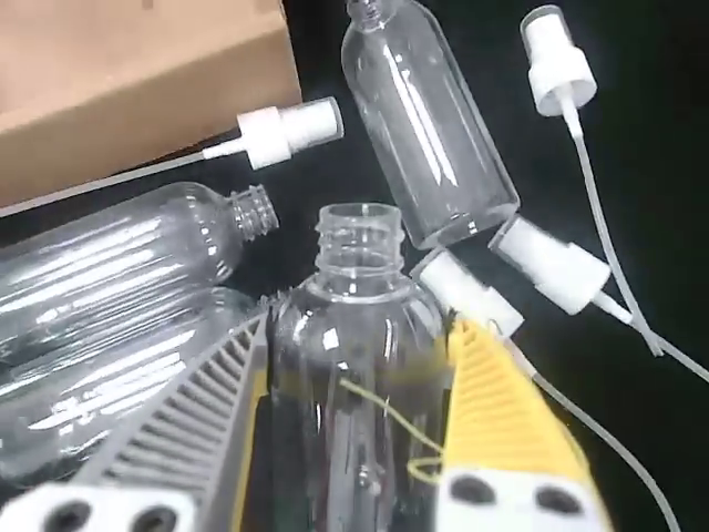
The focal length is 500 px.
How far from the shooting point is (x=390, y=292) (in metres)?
0.12

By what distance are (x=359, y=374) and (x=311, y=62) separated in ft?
0.57

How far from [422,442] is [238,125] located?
146mm

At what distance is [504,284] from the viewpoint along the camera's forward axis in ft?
0.68

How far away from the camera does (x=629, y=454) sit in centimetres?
18.7

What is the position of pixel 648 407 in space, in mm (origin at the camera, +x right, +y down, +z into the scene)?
(116, 56, 191)

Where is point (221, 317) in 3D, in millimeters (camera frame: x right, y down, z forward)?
(-43, 21, 180)

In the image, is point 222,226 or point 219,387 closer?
point 219,387

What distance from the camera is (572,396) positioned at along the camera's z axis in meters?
0.19

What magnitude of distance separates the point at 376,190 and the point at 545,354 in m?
0.10

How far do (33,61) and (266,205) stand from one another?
0.14 metres

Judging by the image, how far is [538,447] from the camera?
87mm

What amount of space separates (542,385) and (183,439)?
0.15 metres

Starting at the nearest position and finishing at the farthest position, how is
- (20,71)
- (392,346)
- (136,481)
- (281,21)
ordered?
(136,481)
(392,346)
(281,21)
(20,71)

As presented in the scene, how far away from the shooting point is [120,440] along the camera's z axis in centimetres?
8.6

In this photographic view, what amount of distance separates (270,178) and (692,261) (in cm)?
17.8

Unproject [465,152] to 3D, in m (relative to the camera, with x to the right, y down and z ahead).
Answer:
(0.044, -0.038, 0.180)

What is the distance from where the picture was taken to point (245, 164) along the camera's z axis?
0.22m

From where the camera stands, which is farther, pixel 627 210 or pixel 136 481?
pixel 627 210

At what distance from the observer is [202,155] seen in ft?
0.65

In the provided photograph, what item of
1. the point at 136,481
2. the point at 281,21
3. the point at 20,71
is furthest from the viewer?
the point at 20,71

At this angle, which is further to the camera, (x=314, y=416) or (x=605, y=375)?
(x=605, y=375)

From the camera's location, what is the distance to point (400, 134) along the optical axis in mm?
188
